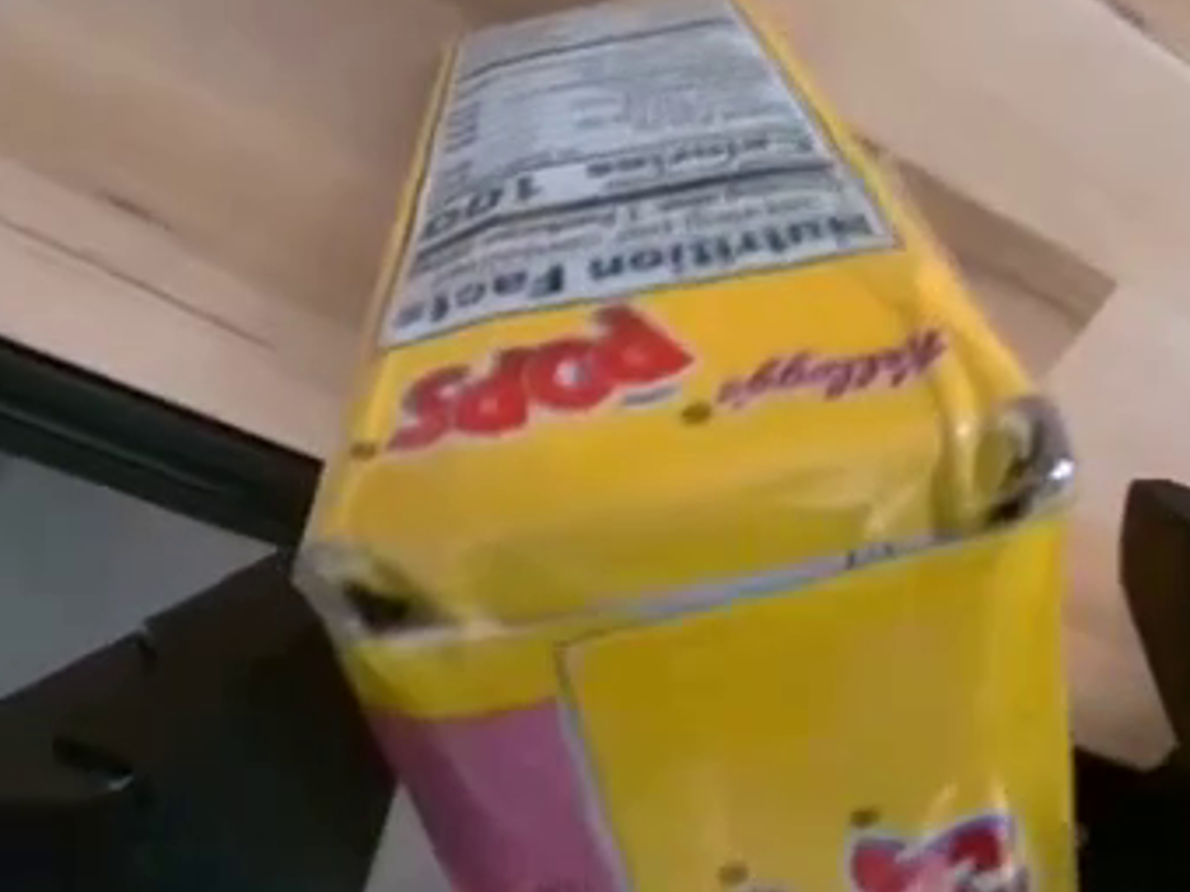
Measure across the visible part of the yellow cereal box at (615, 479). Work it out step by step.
Actual span ≈ 4.1 cm
Edge pixels: (322, 484), (1064, 472)
Span in the image = √((1064 − 322)² + (484 − 472)²) = 742 px
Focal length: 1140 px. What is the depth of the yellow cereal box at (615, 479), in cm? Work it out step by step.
Distance = focal length × actual span ÷ span in the image = 1140 × 4.1 ÷ 742 = 6.3 cm
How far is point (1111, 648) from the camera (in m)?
0.240
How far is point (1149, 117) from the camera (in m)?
0.181
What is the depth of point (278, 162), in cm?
17.5
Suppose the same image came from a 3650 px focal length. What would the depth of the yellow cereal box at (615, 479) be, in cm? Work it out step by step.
Distance = focal length × actual span ÷ span in the image = 3650 × 4.1 ÷ 742 = 20.2 cm
